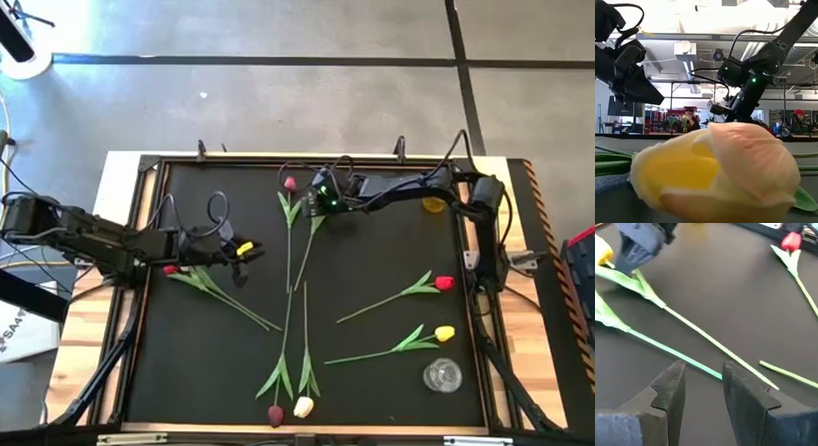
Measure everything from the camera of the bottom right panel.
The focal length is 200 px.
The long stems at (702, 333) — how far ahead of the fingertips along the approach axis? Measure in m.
0.136 meters in the pointing direction.
